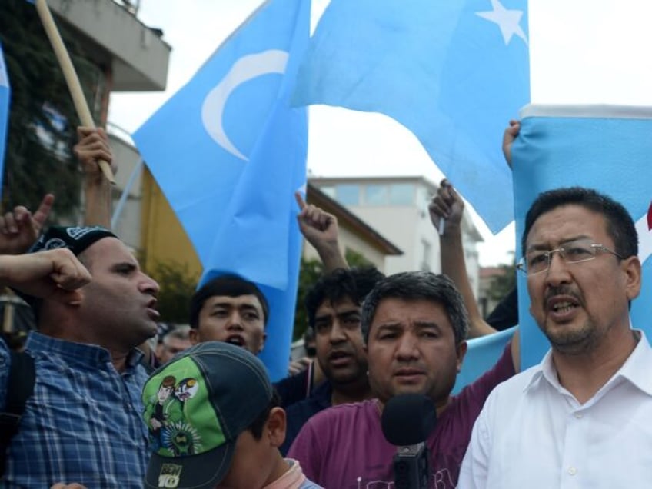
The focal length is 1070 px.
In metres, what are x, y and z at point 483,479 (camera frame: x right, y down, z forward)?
(0.42, 0.63, 2.88)

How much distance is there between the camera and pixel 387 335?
343 cm

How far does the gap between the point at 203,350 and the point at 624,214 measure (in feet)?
4.14

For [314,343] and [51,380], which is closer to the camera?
[51,380]

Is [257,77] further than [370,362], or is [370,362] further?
[257,77]

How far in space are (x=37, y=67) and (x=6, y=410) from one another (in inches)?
315

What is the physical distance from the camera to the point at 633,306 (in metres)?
3.44

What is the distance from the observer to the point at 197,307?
4.87 m

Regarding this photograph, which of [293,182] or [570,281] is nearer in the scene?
[570,281]

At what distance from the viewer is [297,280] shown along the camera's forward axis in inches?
209

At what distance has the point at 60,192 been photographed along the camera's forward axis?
11.8 meters

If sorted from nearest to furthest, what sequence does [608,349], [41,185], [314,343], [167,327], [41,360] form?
[608,349]
[41,360]
[314,343]
[167,327]
[41,185]

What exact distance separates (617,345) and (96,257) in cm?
178

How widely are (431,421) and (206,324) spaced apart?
233cm

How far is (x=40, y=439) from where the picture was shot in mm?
3148

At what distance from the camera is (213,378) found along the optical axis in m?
2.55

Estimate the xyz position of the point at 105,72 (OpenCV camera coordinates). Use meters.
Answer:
(-3.58, -2.79, 17.42)

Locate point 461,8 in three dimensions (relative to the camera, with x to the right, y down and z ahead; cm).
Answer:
(59, -103, 466)

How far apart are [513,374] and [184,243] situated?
2871 centimetres

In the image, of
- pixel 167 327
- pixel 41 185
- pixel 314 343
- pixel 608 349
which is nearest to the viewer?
pixel 608 349

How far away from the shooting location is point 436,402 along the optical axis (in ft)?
11.1

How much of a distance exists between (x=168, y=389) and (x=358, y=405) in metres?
1.06

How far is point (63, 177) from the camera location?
11859 mm
